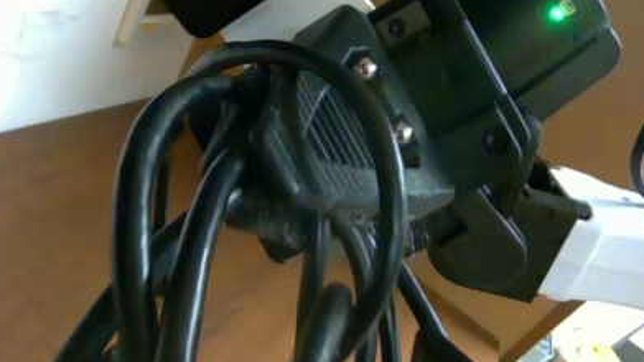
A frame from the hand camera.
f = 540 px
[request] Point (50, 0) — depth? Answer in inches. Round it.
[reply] Roughly 26 in.
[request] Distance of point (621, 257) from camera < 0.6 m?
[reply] Yes.
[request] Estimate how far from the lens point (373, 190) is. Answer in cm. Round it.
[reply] Roughly 13 cm.
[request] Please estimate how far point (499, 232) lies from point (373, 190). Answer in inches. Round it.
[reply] Roughly 5 in.
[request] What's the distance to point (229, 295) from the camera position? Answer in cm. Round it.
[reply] Roughly 73 cm.
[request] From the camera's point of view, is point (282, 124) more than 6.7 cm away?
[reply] Yes.
